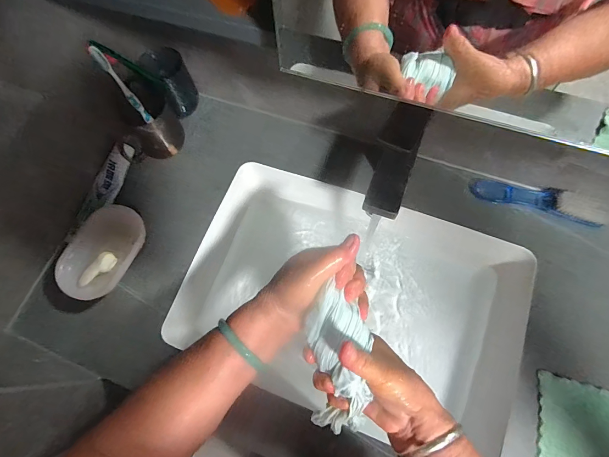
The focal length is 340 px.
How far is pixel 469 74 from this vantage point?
474 millimetres

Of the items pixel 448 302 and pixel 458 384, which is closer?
pixel 458 384

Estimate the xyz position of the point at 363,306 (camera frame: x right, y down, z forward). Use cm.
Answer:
(6.6, 8.9, 38.3)

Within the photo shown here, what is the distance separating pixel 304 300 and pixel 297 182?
31.4 centimetres

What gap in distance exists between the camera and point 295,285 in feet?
1.17

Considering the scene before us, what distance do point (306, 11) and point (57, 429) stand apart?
920 millimetres

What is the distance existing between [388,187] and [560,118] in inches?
14.93

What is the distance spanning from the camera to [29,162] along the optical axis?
54.4 cm

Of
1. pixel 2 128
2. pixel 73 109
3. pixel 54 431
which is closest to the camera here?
pixel 54 431

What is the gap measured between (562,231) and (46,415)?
0.74 metres

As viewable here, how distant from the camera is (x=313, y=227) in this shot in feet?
2.19

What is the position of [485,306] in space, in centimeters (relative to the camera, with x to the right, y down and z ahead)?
(29.6, 12.9, 56.5)

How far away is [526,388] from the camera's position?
0.45 metres

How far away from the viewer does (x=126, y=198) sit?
0.60 metres

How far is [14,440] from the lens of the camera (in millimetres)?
344

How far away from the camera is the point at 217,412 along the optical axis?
13.45 inches

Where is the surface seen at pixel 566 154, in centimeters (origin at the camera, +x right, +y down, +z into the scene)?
(40.1, -11.2, 54.0)

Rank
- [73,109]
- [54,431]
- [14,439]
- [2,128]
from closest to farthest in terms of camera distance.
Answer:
[14,439] → [54,431] → [2,128] → [73,109]

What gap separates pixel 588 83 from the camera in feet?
5.45

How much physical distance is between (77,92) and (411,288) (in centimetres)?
67.2

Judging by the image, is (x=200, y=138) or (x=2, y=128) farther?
(x=200, y=138)

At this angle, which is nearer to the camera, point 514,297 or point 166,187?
point 514,297

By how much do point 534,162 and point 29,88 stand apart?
0.78 m
